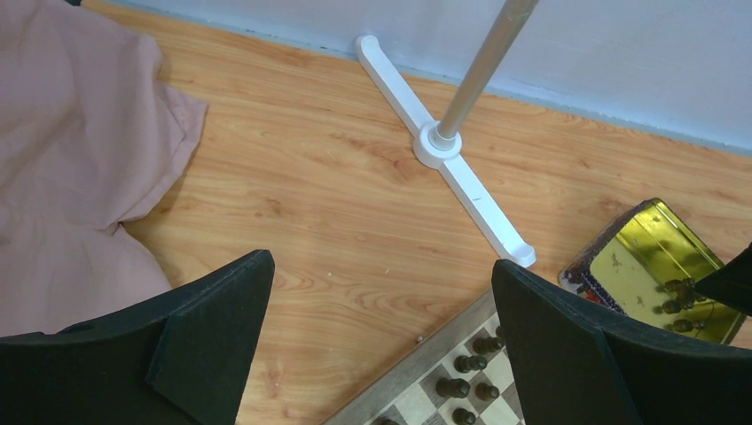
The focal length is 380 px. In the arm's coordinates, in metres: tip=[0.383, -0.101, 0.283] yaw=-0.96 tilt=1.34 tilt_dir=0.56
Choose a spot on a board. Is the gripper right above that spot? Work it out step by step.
Board: at (403, 400)
Where the gripper would land: (324, 351)
Error right in the image ~ 0.075 m
Error up in the image ~ -0.044 m
Image right, in the arm's axes = (cos(yaw), sin(yaw)) = (cos(-0.96), sin(-0.96)) = (0.574, -0.819)
Image up, in the arm's axes = (-sin(yaw), cos(yaw)) = (0.819, 0.574)
Move = error right * image right + error up * image up = 0.075 * (0.574, -0.819) + (-0.044) * (0.819, 0.574) = (0.007, -0.087) m
Target = tip + move = (0.383, -0.101) + (0.007, -0.087) = (0.390, -0.188) m
Length of the move = sqrt(0.007**2 + (-0.087)**2) = 0.087 m
Lined up (within 0.02 m)? 0.087 >= 0.02, so no
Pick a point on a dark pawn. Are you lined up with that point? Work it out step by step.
Dark pawn: at (466, 363)
Where the gripper would land: (324, 351)
Error right in the image ~ 0.130 m
Error up in the image ~ -0.012 m
Image right, in the arm's axes = (cos(yaw), sin(yaw)) = (cos(-0.96), sin(-0.96)) = (0.574, -0.819)
Image up, in the arm's axes = (-sin(yaw), cos(yaw)) = (0.819, 0.574)
Move = error right * image right + error up * image up = 0.130 * (0.574, -0.819) + (-0.012) * (0.819, 0.574) = (0.065, -0.113) m
Target = tip + move = (0.383, -0.101) + (0.065, -0.113) = (0.448, -0.214) m
Length of the move = sqrt(0.065**2 + (-0.113)**2) = 0.130 m
Lined up (within 0.02 m)? 0.130 >= 0.02, so no
